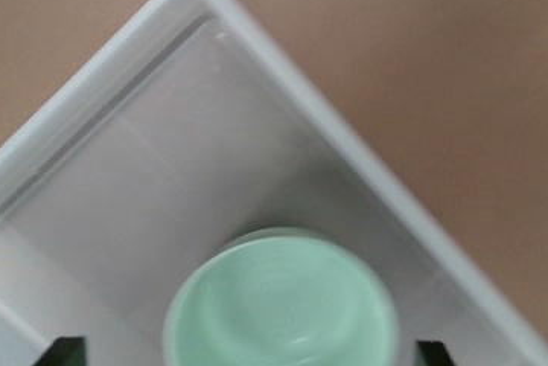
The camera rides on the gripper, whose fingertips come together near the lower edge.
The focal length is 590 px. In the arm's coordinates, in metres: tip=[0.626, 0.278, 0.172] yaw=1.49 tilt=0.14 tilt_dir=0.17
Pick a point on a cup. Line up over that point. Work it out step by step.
Cup: pixel (279, 333)
Where the gripper would land: (260, 168)
Error right in the picture ≈ 0.009 m
Error up in the picture ≈ -0.106 m
Picture right, in the arm's axes = (cos(yaw), sin(yaw)) = (cos(1.49), sin(1.49)) = (0.081, 0.997)
Picture up, in the arm's axes = (-sin(yaw), cos(yaw)) = (-0.997, 0.081)
Move = error right × picture right + error up × picture up = 0.009 × (0.081, 0.997) + (-0.106) × (-0.997, 0.081) = (0.106, 0.000) m
Goal = tip + move = (0.626, 0.278) + (0.106, 0.000) = (0.732, 0.278) m
Distance to move = √(0.106² + 0.000²) = 0.106 m
Already lined up (within 0.02 m)? 0.106 ≥ 0.02, so no
